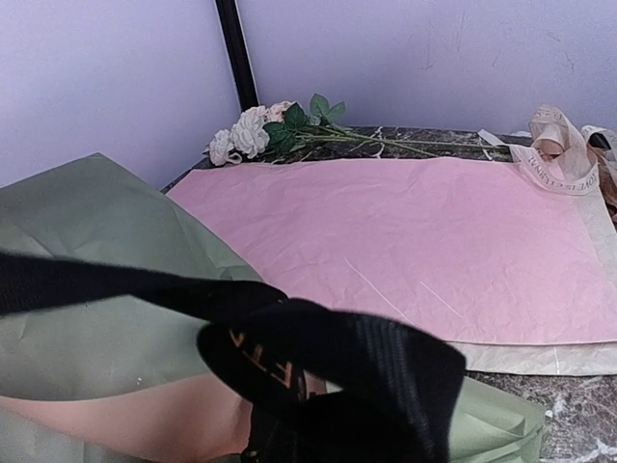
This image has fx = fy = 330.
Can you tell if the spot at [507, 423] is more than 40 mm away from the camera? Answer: Yep
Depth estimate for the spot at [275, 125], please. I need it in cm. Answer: Depth: 49.3 cm.
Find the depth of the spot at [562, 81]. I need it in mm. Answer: Close to 410 mm.
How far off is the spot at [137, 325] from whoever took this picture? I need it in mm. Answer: It's roughly 151 mm from the lens.
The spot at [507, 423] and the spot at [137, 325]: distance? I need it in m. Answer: About 0.173 m.
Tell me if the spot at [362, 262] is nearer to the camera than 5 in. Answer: Nope
